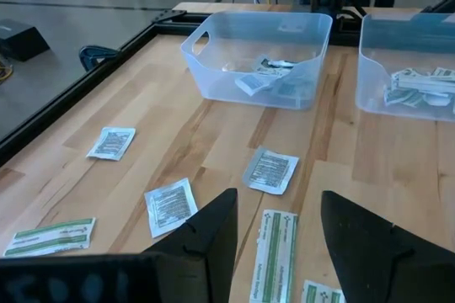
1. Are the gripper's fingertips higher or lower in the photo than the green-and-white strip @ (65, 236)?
Higher.
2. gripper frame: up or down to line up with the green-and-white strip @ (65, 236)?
Down.
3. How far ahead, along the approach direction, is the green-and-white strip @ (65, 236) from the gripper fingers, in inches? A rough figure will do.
6 in.
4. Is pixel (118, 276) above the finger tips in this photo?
No.
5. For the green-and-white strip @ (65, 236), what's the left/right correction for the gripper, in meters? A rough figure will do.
Left: 0.21 m.
